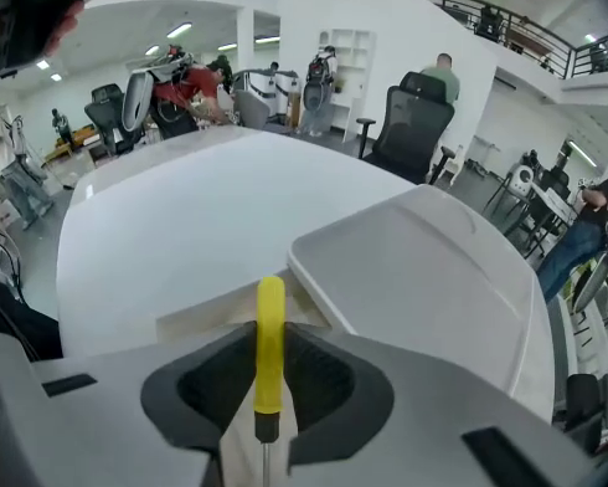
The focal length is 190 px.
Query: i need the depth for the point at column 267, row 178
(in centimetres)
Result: 38
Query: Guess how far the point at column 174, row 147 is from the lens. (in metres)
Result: 0.48
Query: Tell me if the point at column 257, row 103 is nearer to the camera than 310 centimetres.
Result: yep
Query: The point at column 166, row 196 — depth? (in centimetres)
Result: 29
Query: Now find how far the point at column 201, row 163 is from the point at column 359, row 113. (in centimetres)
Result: 341
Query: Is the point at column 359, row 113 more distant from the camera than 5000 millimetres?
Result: nope
